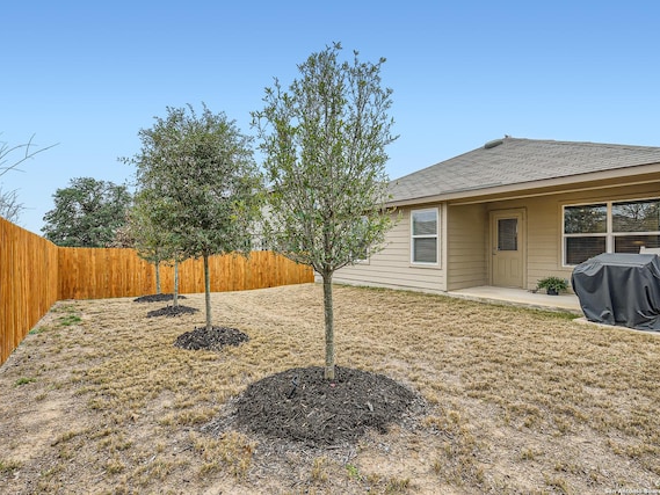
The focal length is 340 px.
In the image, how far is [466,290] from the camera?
27.8ft

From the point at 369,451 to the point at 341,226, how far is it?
1663mm

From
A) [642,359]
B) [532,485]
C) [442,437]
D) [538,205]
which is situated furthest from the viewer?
[538,205]

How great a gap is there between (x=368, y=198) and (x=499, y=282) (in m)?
7.45

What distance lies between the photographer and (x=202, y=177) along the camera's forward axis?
4.96 metres

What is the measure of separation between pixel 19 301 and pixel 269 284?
28.8 ft

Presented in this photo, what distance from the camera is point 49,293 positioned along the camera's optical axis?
832cm

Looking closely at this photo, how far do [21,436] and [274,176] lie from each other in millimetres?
2720

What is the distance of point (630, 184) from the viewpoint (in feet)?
20.8

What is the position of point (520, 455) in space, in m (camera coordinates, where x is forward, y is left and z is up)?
(2.25, -1.26, -1.37)

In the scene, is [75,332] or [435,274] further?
[435,274]

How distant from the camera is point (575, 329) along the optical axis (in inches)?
209

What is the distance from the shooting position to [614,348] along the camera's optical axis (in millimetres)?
4441

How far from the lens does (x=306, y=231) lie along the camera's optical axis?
9.35 feet

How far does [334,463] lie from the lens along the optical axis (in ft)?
7.11

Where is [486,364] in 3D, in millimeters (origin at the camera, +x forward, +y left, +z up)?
(3992, -1839, -1374)

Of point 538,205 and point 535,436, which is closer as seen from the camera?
point 535,436

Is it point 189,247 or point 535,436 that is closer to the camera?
point 535,436

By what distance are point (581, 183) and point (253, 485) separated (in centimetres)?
727

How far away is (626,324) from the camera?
539 centimetres

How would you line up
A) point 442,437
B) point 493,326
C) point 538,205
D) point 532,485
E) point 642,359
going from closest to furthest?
1. point 532,485
2. point 442,437
3. point 642,359
4. point 493,326
5. point 538,205

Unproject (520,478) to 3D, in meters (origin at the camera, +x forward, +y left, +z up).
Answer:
(2.02, -1.13, -1.37)

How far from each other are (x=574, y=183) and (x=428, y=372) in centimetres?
503
